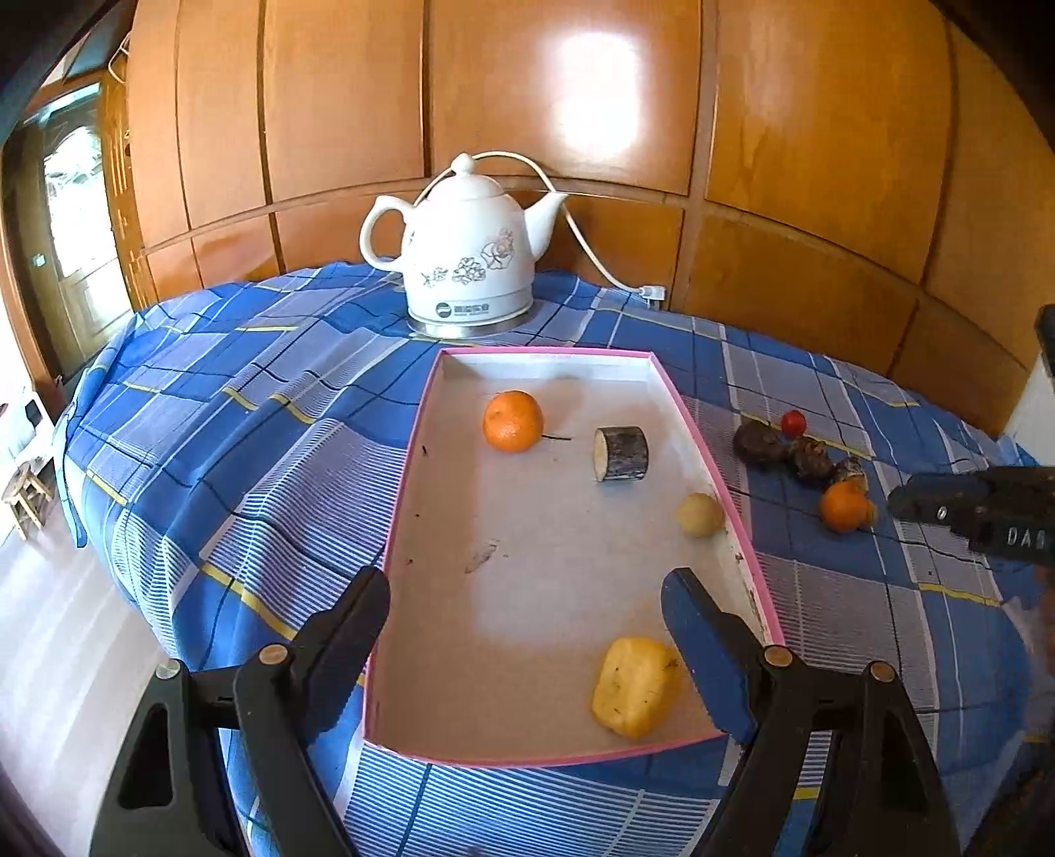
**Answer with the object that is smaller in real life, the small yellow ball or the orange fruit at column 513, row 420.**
The small yellow ball.

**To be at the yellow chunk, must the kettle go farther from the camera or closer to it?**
Closer.

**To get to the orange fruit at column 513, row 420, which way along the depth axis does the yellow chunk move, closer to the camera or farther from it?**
Farther.

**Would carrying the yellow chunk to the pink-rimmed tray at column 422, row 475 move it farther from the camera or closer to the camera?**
Farther.

